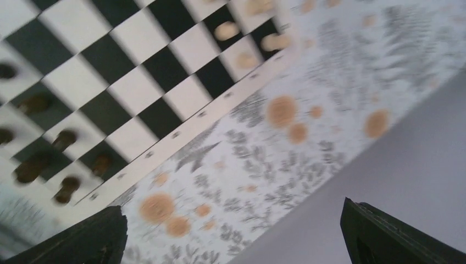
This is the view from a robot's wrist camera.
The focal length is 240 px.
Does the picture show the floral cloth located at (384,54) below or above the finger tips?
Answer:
The floral cloth located at (384,54) appears above the finger tips in the picture.
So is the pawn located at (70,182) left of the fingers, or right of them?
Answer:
Relative to the end effector, the pawn located at (70,182) falls on the left.
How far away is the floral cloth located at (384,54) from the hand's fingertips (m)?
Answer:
The distance separating the floral cloth located at (384,54) from the fingertips is 0.345 m.
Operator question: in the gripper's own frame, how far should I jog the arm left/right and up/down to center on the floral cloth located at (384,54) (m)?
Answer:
The alignment correction needed for the floral cloth located at (384,54) in gripper coordinates is 0.202 m right and 0.031 m up.
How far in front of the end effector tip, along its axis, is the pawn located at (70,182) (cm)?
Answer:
The pawn located at (70,182) lies ahead of the gripper tips, along the gripper axis, by 12.1 cm.
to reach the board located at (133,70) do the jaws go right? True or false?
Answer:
false
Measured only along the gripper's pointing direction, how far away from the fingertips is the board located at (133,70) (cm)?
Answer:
The axial distance from the jaws to the board located at (133,70) is 16.0 cm.
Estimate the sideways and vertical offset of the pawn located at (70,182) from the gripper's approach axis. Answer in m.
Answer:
Aligning the claw with the pawn located at (70,182) in the tool frame takes 0.175 m left and 0.078 m down.
